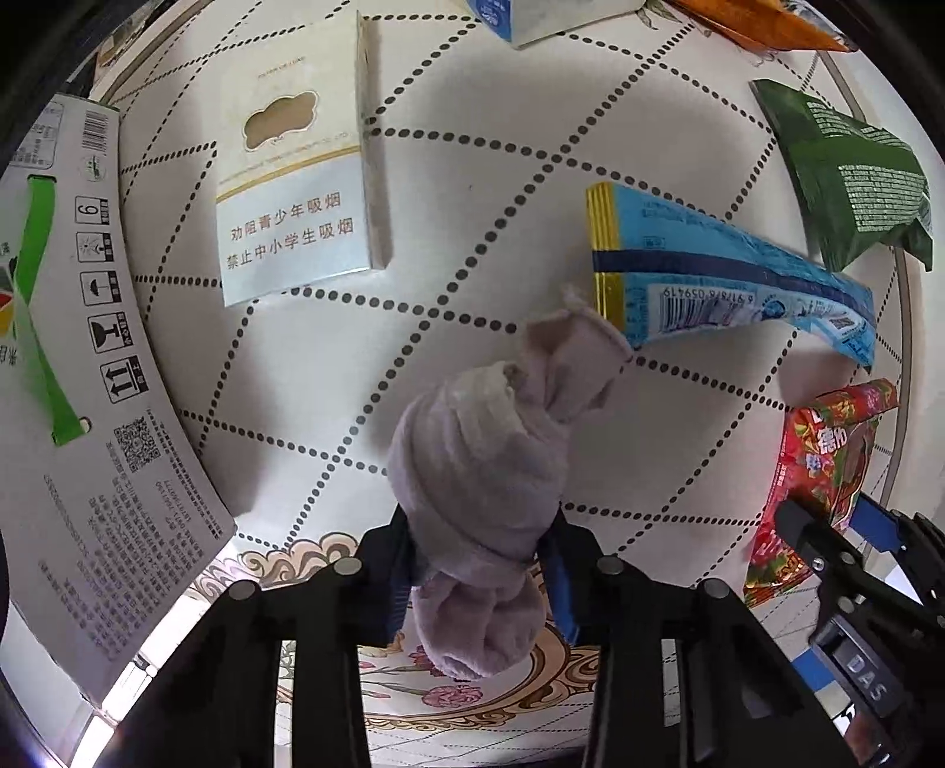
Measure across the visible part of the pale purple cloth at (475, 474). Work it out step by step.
Physical span ≈ 4.5 cm
Opposite edges: (391, 447), (559, 501)
Span in pixels = √((559 - 391)² + (501 - 447)²) = 176 px
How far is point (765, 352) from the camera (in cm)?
8.5
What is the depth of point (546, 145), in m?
0.073
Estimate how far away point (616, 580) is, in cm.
6.7
